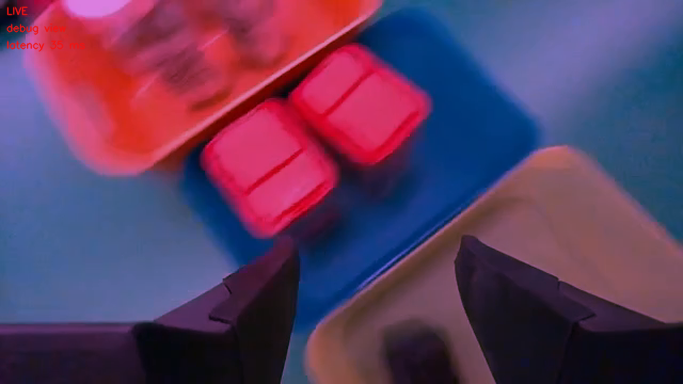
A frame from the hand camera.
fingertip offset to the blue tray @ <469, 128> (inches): right 3.3 / up 0.6 / forward 6.6
